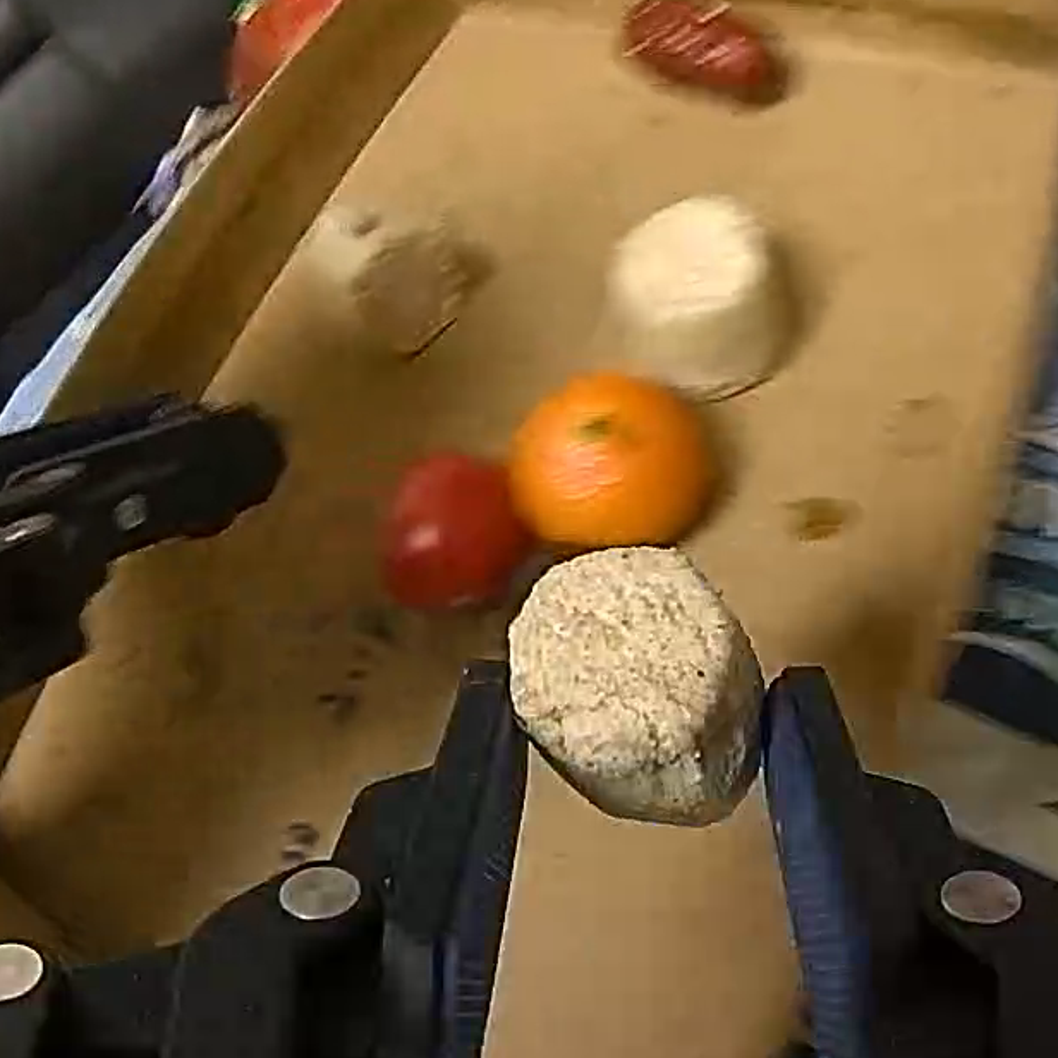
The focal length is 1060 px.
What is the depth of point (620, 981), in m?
0.170
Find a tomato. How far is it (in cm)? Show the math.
Pixel: (454, 538)
Edges: (456, 454), (456, 608)
Span in the image = 608 - 454 = 154 px
Real span ≈ 3.0 cm
Distance = focal length × real span / span in the image = 1060 × 3.0 / 154 = 20.6 cm
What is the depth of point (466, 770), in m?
0.099
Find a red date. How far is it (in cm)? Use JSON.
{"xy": [693, 42], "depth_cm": 25.8}
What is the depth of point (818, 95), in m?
0.264
